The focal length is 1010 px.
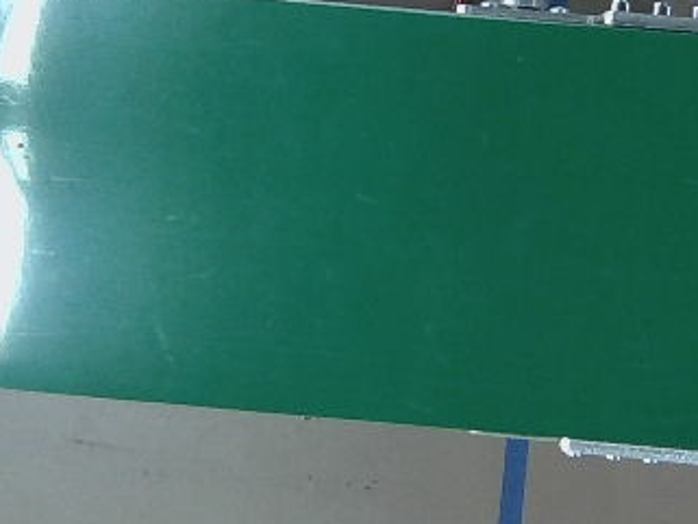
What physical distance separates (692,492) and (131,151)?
0.912 feet

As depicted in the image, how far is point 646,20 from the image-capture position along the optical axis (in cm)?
34.5

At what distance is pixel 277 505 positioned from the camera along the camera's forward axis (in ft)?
1.506

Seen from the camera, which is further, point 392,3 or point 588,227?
point 392,3

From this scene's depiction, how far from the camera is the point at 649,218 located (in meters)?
0.356

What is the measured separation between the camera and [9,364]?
1.276 ft

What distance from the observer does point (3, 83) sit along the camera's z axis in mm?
373

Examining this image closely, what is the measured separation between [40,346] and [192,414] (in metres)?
0.090

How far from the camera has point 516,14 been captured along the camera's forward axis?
0.357m

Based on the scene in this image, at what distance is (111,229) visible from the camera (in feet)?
1.241

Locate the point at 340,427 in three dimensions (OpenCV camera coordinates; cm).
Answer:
(-0.3, 7.2, 45.0)

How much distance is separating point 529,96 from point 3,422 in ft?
0.906

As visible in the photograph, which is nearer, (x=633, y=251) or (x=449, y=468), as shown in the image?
(x=633, y=251)

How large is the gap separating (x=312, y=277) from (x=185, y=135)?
0.226 ft

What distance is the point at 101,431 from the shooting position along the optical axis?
18.17 inches

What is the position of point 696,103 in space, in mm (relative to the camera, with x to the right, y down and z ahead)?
(124, -56, 346)

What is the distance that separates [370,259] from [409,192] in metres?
0.029

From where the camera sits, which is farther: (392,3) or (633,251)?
(392,3)

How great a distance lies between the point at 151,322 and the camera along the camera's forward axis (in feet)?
1.251

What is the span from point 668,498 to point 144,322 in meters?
0.238

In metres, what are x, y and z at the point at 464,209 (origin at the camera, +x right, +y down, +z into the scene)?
(0.042, -0.019, 0.362)
